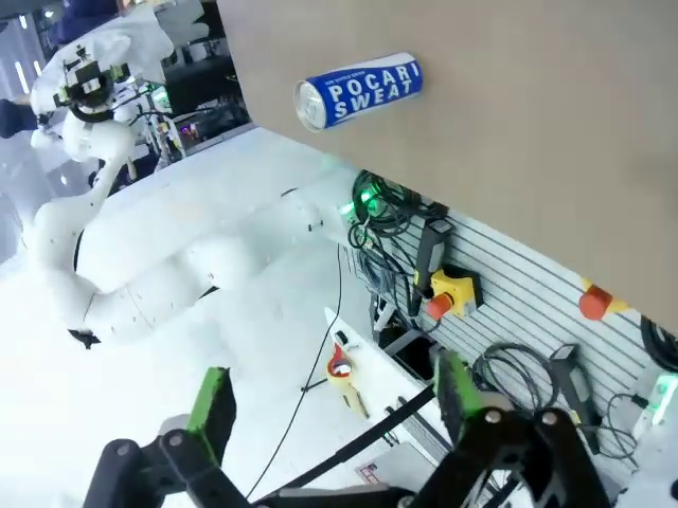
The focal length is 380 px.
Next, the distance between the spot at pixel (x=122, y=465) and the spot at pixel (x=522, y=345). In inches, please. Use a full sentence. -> The distance separating the spot at pixel (x=122, y=465) and the spot at pixel (x=522, y=345) is roughly 27.5 inches.
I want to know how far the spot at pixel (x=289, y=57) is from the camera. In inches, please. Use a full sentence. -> The spot at pixel (x=289, y=57) is at a depth of 21.9 inches.
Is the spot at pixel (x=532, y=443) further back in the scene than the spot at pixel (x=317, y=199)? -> no
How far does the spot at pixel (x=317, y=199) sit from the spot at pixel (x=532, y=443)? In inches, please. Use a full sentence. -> The distance of the spot at pixel (x=532, y=443) from the spot at pixel (x=317, y=199) is about 28.1 inches.
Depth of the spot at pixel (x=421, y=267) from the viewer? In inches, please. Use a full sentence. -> The distance between the lens and the spot at pixel (x=421, y=267) is 28.8 inches.
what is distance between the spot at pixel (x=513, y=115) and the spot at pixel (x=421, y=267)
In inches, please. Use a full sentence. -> The direct distance between the spot at pixel (x=513, y=115) and the spot at pixel (x=421, y=267) works out to 17.7 inches.
